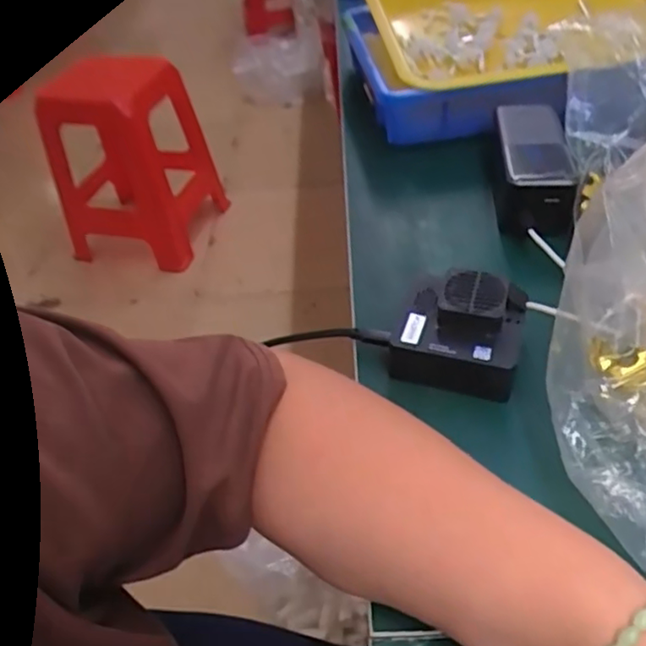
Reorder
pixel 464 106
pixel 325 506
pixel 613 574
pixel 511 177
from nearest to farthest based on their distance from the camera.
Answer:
1. pixel 613 574
2. pixel 325 506
3. pixel 511 177
4. pixel 464 106

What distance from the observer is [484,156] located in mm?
573

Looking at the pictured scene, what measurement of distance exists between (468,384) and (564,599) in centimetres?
17.6

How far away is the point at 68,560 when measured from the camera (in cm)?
22.0

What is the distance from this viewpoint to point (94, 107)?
1380 mm

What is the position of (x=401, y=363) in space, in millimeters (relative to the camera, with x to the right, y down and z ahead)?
(50, 26, 386)

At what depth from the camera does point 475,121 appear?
577 millimetres

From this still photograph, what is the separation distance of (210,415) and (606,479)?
0.20 m

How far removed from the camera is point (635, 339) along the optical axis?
0.36m

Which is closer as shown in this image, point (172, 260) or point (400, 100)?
point (400, 100)

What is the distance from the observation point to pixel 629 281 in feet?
1.14

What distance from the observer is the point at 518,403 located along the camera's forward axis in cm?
36.3

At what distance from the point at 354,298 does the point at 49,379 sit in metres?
0.29

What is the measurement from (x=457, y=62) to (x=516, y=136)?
0.15 m

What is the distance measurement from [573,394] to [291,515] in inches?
6.18

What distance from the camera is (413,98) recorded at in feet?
1.83

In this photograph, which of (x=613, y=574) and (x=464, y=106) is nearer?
(x=613, y=574)

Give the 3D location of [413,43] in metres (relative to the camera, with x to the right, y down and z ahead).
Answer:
(0.097, -0.300, 0.646)

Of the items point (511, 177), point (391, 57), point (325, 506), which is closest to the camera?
point (325, 506)

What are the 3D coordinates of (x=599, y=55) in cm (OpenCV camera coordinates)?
(24.3, -23.4, 52.8)

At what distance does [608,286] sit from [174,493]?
0.27 metres

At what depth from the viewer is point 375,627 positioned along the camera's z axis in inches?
11.41

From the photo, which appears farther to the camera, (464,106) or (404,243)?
(464,106)
